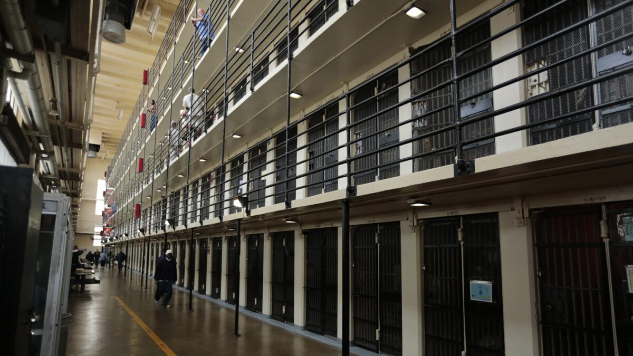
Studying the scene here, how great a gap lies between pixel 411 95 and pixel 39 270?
5.48m

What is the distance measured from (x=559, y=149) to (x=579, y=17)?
2.42 m

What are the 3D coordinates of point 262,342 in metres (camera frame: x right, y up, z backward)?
(-1.07, -3.23, -7.97)

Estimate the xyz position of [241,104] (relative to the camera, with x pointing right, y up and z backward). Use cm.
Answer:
(-189, 185, -1018)

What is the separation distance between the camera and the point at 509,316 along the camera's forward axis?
5.02 metres

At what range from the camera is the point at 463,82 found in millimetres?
5844

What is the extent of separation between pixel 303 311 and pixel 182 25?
1212cm

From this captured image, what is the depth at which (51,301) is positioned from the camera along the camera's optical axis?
12.3 feet

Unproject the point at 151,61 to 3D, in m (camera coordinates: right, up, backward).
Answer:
(-9.77, 6.89, -23.89)

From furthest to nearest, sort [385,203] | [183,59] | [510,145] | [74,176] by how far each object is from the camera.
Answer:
1. [74,176]
2. [183,59]
3. [385,203]
4. [510,145]

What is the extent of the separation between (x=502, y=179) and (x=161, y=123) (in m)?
17.6

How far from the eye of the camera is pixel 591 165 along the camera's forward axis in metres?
3.46

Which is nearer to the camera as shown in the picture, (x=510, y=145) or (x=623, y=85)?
(x=623, y=85)

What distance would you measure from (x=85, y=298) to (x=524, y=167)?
15.5 m

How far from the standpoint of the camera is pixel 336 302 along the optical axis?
26.7 ft

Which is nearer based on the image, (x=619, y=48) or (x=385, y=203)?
(x=619, y=48)

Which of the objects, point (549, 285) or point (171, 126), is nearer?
point (549, 285)

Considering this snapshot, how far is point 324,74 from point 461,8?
3084mm

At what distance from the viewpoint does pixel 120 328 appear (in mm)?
9203

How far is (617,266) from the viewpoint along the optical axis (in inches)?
166

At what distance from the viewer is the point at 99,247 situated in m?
47.9

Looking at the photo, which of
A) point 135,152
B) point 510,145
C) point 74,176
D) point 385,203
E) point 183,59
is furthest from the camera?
point 135,152

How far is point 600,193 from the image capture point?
430cm
